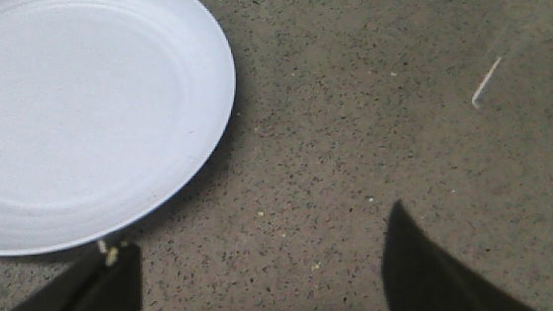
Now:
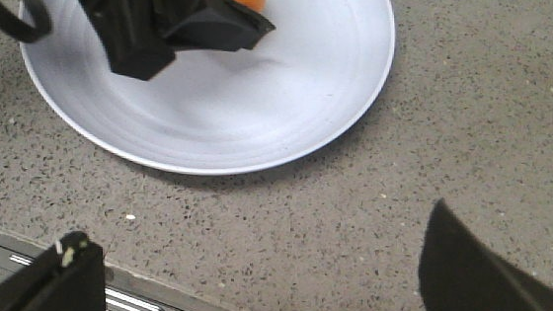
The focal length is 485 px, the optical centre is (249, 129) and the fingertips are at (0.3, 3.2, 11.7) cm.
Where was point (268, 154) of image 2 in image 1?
[137, 206]
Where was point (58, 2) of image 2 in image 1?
out of view
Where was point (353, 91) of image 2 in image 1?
[209, 122]
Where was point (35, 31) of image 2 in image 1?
out of view
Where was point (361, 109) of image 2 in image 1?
[218, 137]
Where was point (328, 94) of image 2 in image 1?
[188, 132]
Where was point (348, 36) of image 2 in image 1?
[196, 72]
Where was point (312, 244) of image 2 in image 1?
[201, 281]
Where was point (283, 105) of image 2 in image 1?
[147, 154]
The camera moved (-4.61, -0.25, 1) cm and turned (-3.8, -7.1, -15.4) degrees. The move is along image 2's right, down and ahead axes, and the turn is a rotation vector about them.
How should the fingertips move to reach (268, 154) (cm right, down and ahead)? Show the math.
In image 1: (137, 206)
Lens distortion: small
With the camera's turn undone = (137, 206) rotated by (3.8, 7.1, 15.4) degrees = (187, 149)
Disparity in x = 187 - 268 = -81 px
Pixels from centre = 187 - 249 = -62 px
Depth = (focal length * move right - pixels from centre * move ahead) / disparity = (485 * (-4.61) - (-62) * 1) / (-81) = (-2235.85 - (-62)) / (-81) = -2173.85 / (-81) = 26.8 cm
Right of the camera = (x - centre x) * depth / focal length = (268 - 249) * 26.8 / 485 = 1.0 cm
Down from the camera = (y - centre y) * depth / focal length = (154 - 129) * 26.8 / 485 = 1.4 cm
From the fingertips = (right, down, depth) - fingertips = (1.0, 1.4, 26.8) - (0.3, 3.2, 11.7) = (0.7, -1.8, 15.1) cm
Would the fingertips close on that exact spot? no
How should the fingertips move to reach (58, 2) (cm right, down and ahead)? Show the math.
In image 1: out of view, so can't triangulate
Depth by eye: about 31.2 cm
Right of the camera = (x - centre x) * depth / focal length = (58 - 249) * 31.2 / 485 = -12.3 cm
Down from the camera = (y - centre y) * depth / focal length = (2 - 129) * 31.2 / 485 = -8.2 cm
From the fingertips = (right, down, depth) - fingertips = (-12.3, -8.2, 31.2) - (0.3, 3.2, 11.7) = (-12.6, -11.4, 19.5) cm
Would the fingertips close on that exact spot? no
